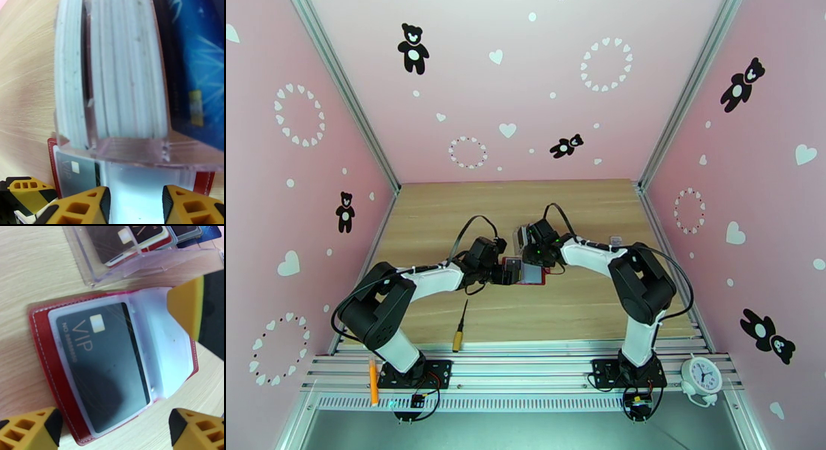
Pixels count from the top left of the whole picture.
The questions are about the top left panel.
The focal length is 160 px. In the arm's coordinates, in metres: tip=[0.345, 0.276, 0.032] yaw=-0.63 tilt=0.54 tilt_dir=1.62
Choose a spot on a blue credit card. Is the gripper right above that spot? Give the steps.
Blue credit card: at (210, 92)
Where the gripper would land: (143, 185)
Error right in the image ~ 0.034 m
Error up in the image ~ 0.058 m
Image right, in the arm's axes = (cos(yaw), sin(yaw)) = (cos(-0.63), sin(-0.63)) = (0.808, -0.589)
Image up, in the arm's axes = (-sin(yaw), cos(yaw)) = (0.589, 0.808)
Move = error right * image right + error up * image up = 0.034 * (0.808, -0.589) + 0.058 * (0.589, 0.808) = (0.062, 0.027) m
New position = tip + move = (0.345, 0.276) + (0.062, 0.027) = (0.407, 0.303) m
Length of the move = sqrt(0.062**2 + 0.027**2) = 0.068 m
Lined up (within 0.02 m)? 0.068 >= 0.02, so no
